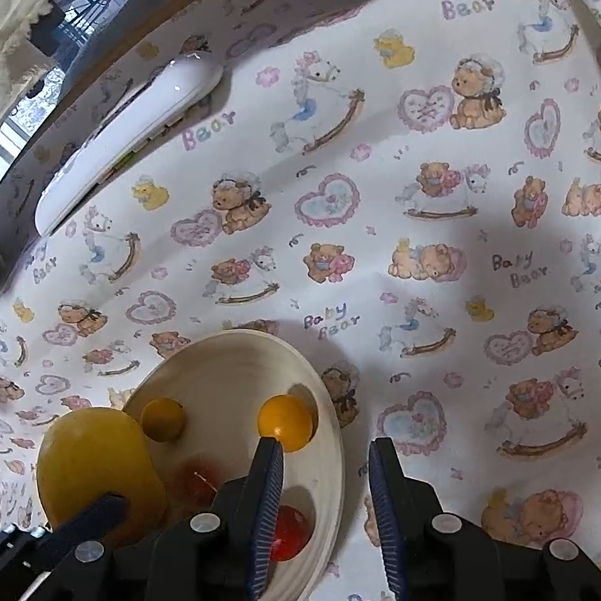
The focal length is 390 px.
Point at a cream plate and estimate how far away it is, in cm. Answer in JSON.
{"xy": [225, 363], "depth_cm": 23.9}
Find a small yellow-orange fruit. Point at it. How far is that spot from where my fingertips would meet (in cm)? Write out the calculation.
Where the fingertips would meet: at (329, 455), depth ≈ 12.9 cm
Small yellow-orange fruit: at (286, 422), depth ≈ 18.2 cm
Forward = object depth - fingertip depth = 18.2 - 12.9 = 5.3 cm
Right of the fingertips ≈ -2.0 cm
Down from the fingertips ≈ -0.1 cm
Distance = √(forward² + right² + down²) = √(5.3² + (-2.0)² + (-0.1)²) = 5.7 cm
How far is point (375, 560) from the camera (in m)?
0.152
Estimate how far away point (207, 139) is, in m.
0.152
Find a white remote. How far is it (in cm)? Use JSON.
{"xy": [123, 141], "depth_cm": 14.0}
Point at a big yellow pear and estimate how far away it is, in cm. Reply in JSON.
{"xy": [97, 473], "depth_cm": 16.6}
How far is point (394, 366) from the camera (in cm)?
20.0
